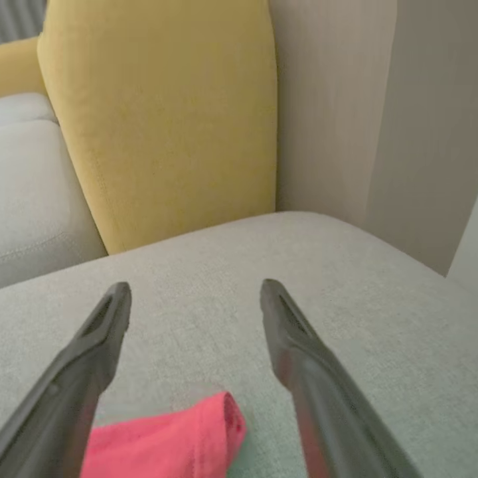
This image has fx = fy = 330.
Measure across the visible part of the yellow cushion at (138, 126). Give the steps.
Real size ≈ 30.7 cm
Opposite edges: (61, 126), (275, 126)
Size in pixels = 275 − 61 = 214 px
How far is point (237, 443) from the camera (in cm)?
17.9
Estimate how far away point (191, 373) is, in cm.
22.7
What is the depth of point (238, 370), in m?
0.23
